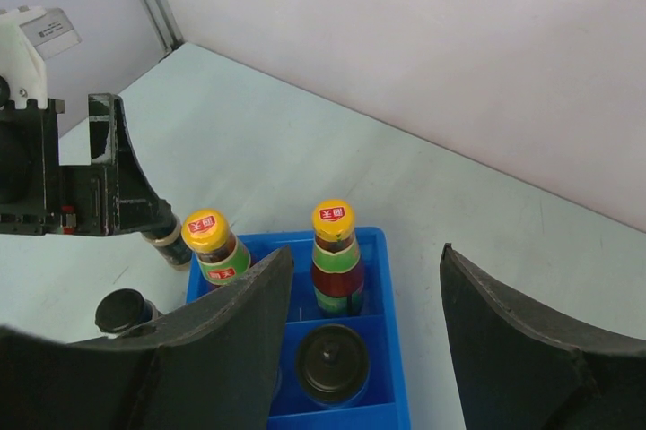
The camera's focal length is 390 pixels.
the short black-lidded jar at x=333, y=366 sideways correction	left: 0.03 m
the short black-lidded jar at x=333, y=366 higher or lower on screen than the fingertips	lower
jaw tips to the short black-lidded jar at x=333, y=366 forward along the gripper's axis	0.02 m
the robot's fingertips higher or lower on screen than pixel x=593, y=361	higher
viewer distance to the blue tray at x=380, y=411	0.35 m
